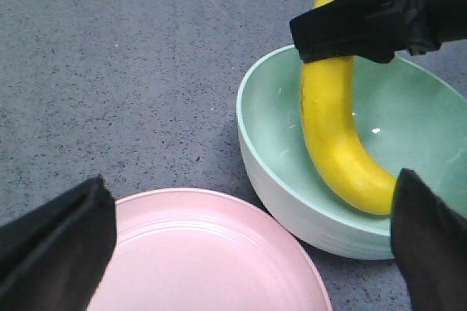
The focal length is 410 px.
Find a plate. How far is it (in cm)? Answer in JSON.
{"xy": [203, 266], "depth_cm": 29.2}
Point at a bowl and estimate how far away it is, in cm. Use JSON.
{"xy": [415, 123], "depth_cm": 36.8}
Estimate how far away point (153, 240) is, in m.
0.296
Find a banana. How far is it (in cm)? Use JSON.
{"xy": [354, 177], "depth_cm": 30.3}
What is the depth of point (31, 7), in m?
0.494
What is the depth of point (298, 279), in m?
0.286
